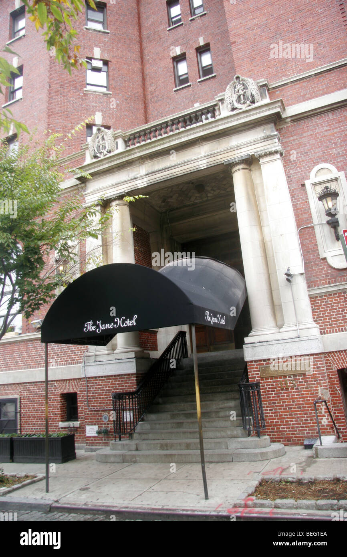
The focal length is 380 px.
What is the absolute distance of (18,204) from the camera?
8586mm

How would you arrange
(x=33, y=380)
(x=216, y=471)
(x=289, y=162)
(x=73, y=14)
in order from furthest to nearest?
1. (x=33, y=380)
2. (x=289, y=162)
3. (x=216, y=471)
4. (x=73, y=14)

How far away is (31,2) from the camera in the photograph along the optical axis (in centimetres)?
1639

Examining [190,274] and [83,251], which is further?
[83,251]

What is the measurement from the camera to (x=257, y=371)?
9.38m

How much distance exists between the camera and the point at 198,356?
13.4 metres

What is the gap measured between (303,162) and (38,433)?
11120 millimetres

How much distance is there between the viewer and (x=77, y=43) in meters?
18.2

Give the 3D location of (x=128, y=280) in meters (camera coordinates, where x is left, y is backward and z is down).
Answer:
(0.91, -7.71, 0.04)

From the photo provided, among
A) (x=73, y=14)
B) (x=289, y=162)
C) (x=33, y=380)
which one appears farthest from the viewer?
(x=33, y=380)

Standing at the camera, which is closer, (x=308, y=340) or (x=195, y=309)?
(x=195, y=309)

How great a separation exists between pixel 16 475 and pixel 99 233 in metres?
6.24

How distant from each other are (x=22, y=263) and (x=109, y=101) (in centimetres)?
1219

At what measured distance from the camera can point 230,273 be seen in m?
10.1

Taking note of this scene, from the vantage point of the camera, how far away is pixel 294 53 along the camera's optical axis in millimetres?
11766

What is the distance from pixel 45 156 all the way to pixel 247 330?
9137 millimetres

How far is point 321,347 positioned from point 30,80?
1738 cm

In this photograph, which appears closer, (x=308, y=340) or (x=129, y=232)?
(x=308, y=340)

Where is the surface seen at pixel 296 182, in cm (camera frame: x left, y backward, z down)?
(-340, -1050, -264)

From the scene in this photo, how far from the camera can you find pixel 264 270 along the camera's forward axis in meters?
10.0

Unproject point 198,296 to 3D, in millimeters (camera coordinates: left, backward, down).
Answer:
(-494, -7391, 354)

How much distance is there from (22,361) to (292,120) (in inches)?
475

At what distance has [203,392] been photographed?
10781 mm
